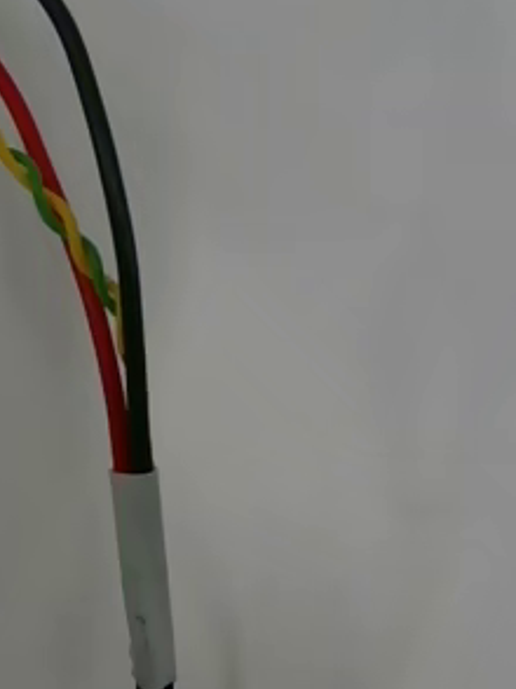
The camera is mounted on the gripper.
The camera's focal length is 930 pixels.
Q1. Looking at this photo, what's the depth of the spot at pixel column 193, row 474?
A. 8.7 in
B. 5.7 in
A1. B. 5.7 in

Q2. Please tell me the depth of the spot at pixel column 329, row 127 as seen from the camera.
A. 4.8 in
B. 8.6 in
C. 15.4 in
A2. A. 4.8 in

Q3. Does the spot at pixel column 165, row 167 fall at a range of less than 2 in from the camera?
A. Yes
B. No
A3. B. No

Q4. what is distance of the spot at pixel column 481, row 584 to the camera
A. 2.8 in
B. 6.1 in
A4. B. 6.1 in

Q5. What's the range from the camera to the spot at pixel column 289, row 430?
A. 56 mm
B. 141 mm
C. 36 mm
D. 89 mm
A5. B. 141 mm

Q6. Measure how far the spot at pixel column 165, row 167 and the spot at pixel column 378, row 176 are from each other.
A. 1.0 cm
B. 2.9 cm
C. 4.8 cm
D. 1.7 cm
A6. B. 2.9 cm

